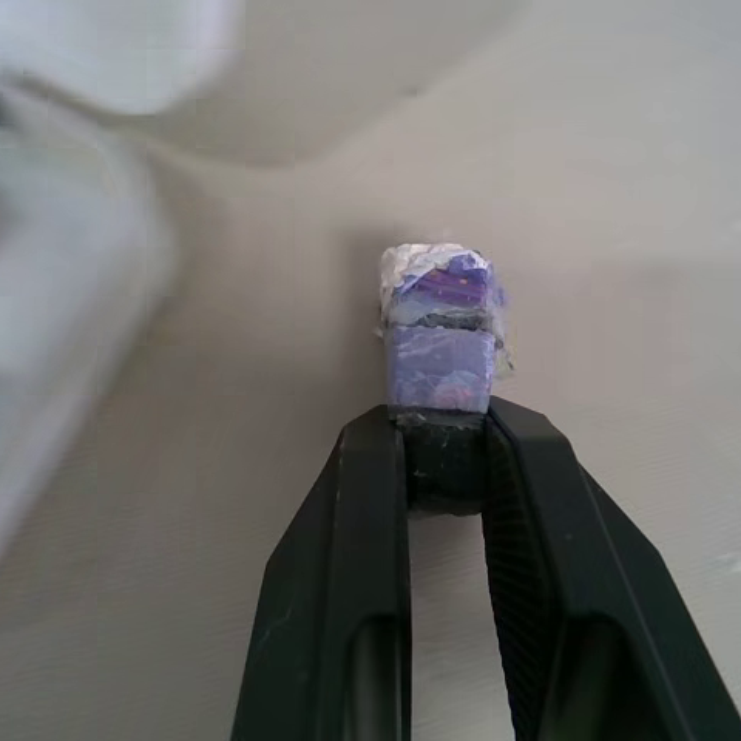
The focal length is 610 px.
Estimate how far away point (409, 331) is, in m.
0.090
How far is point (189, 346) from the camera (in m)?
0.101
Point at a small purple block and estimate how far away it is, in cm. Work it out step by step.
Pixel: (440, 369)
Edge pixels: (388, 365), (493, 373)
Span in the image = √((493 - 388)² + (373 - 365)²) = 105 px
Actual span ≈ 1.5 cm
Distance from the camera = focal length · actual span / span in the image = 610 · 1.5 / 105 = 8.7 cm
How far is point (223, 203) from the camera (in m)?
0.110
